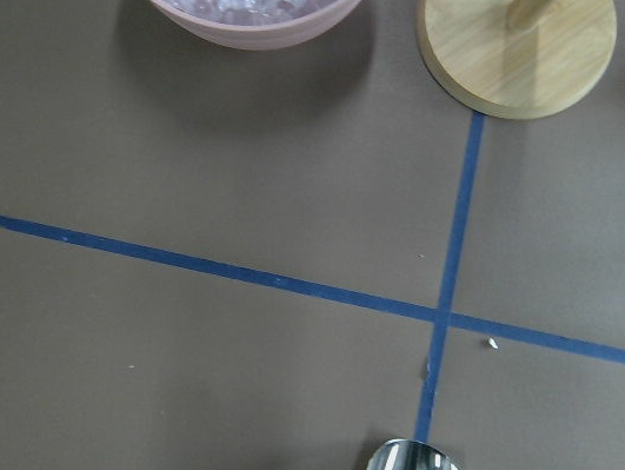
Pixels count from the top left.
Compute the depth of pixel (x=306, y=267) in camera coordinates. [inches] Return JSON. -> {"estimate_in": 15.9}
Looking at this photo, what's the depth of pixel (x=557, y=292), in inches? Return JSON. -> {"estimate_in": 15.8}
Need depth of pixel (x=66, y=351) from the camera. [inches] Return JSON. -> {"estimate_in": 15.6}
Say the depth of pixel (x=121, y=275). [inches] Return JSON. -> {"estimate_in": 15.9}
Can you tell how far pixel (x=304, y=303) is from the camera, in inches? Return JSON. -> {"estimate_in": 15.8}
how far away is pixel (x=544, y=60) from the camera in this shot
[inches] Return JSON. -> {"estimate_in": 16.3}
